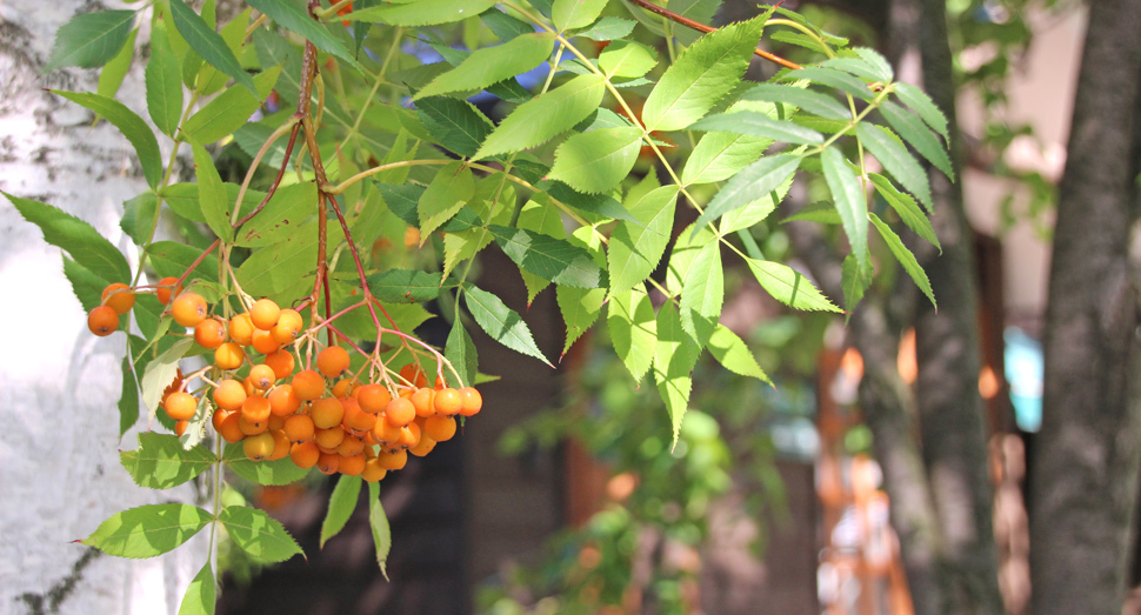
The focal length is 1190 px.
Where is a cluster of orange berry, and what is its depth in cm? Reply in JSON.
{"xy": [300, 395], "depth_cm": 33.0}
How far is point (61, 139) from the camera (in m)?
0.413
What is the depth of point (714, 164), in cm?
33.8
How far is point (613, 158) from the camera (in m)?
0.331
